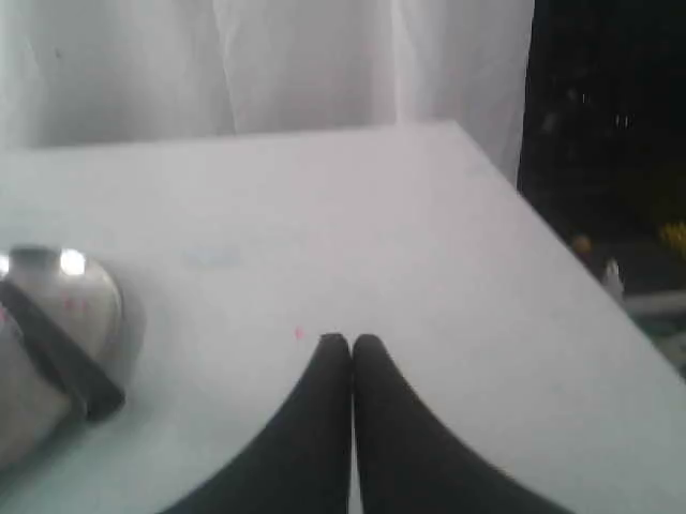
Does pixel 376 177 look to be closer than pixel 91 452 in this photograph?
No

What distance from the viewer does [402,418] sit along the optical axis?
0.253 ft

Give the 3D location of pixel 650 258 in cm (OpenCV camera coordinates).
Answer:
(99.9, 8.5, 172.9)

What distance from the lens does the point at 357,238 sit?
0.50 metres

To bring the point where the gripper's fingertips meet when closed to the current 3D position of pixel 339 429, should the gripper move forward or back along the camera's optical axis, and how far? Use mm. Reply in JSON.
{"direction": "back", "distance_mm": 34}

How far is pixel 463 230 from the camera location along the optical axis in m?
0.52

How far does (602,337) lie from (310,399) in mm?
376

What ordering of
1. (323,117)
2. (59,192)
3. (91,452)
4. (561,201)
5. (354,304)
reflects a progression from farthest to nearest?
1. (561,201)
2. (323,117)
3. (59,192)
4. (354,304)
5. (91,452)

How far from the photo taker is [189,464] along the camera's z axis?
0.31 m

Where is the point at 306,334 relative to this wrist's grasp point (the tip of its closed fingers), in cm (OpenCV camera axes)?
(-2.8, 4.3, 27.7)

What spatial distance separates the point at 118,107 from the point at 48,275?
0.40m

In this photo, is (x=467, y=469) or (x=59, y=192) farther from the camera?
(x=59, y=192)

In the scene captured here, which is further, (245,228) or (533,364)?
(245,228)

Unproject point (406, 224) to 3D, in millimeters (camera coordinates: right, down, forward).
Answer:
(65, -8, 525)

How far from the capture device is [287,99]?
2.582 feet

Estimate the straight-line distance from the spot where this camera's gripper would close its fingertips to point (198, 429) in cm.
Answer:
24.4

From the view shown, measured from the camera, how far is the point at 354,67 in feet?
2.57

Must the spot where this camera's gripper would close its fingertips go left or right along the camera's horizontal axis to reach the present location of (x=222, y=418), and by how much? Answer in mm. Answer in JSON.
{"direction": "left", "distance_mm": 77}

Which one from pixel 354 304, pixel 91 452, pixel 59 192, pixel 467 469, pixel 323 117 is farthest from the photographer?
pixel 323 117

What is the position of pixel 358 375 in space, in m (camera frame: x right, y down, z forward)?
(0.003, 0.026, 0.095)

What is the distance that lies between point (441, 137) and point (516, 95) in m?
0.17

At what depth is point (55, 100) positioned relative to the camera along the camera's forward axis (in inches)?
29.05

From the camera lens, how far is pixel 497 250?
1.611 feet

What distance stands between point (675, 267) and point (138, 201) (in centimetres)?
171.0

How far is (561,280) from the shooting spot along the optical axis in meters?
0.46

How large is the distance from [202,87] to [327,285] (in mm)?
444

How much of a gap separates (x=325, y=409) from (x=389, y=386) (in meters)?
0.01
